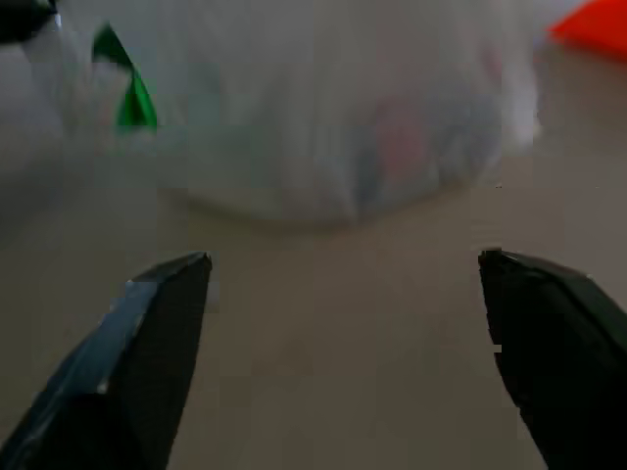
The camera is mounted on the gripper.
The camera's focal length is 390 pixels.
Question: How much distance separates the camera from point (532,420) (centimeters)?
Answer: 7.4

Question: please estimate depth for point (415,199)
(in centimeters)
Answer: 23.9

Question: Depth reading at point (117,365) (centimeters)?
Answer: 5.8

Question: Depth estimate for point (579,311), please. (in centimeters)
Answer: 6.4

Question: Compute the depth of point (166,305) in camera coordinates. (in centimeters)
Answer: 7.2

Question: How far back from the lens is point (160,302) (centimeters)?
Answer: 7.0

